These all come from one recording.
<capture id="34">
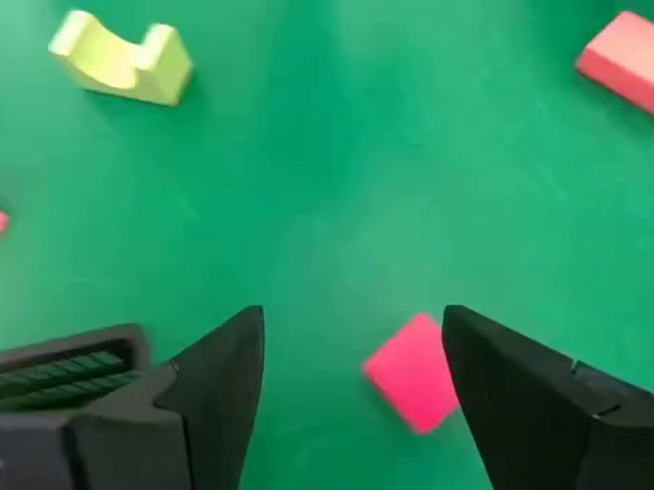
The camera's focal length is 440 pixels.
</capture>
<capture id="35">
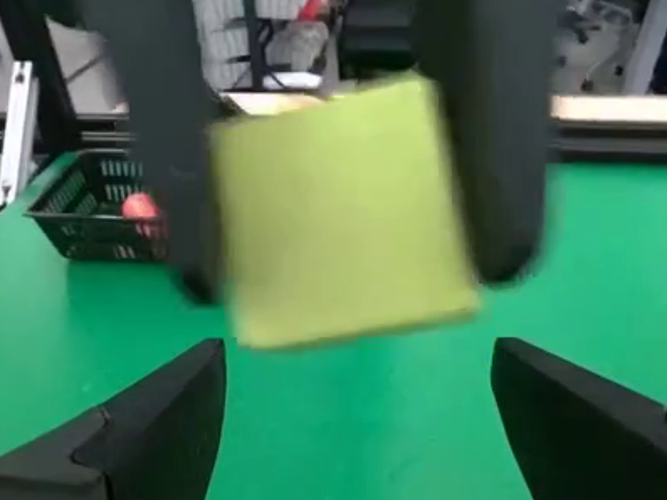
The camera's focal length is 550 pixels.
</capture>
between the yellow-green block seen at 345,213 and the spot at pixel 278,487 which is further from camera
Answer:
spot at pixel 278,487
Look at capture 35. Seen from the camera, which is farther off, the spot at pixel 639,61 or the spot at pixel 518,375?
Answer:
spot at pixel 639,61
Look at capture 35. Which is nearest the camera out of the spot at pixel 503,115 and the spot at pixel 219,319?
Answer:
spot at pixel 503,115
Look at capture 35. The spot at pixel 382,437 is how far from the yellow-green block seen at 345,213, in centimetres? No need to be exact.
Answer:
26
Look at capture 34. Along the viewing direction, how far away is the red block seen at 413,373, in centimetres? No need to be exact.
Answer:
14
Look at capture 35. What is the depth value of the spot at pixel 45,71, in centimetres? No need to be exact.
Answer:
54
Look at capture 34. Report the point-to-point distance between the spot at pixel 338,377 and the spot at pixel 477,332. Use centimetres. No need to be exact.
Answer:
9
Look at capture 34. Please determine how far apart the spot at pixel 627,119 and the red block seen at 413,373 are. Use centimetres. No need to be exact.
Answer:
16
